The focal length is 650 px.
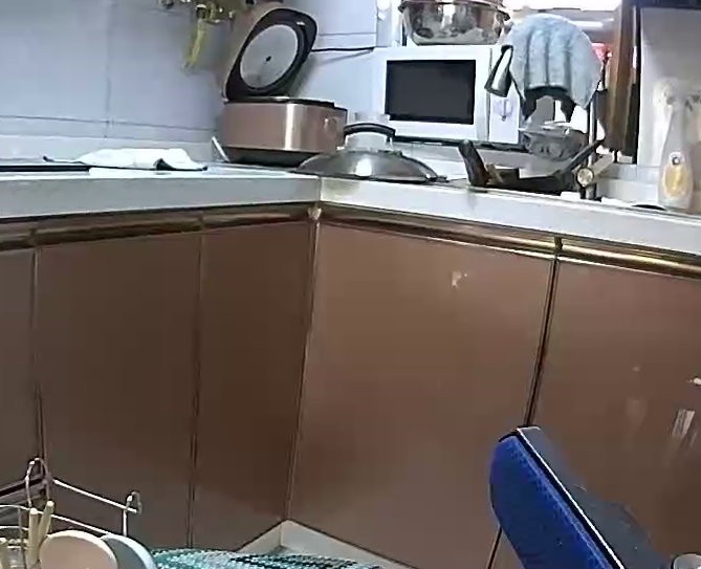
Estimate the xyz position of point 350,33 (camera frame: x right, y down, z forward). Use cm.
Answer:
(1.8, -68.8, 169.6)

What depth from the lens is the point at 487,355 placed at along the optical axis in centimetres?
105.7

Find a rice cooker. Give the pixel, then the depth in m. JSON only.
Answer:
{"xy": [280, 115], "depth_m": 1.516}

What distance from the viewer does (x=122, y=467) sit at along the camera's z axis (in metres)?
0.852

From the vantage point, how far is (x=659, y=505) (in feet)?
3.066

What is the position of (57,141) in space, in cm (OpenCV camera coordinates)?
(-62.7, -30.8, 127.0)

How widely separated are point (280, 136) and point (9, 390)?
1006mm

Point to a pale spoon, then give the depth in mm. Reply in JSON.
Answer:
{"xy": [81, 561], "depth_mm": 336}

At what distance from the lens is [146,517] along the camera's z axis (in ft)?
3.012

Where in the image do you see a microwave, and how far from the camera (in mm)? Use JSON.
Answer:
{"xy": [437, 93], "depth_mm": 1568}

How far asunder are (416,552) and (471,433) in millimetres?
274

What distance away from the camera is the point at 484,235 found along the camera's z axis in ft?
3.396

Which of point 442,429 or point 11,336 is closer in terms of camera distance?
point 11,336

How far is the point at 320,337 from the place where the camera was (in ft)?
3.963

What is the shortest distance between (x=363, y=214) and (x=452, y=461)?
462 millimetres

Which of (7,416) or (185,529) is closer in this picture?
(7,416)

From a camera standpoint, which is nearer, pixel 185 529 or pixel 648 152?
pixel 185 529

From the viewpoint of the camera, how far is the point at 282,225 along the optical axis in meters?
1.089

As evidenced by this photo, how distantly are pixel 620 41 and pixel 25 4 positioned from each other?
1317 millimetres

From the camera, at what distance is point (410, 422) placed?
1139 mm
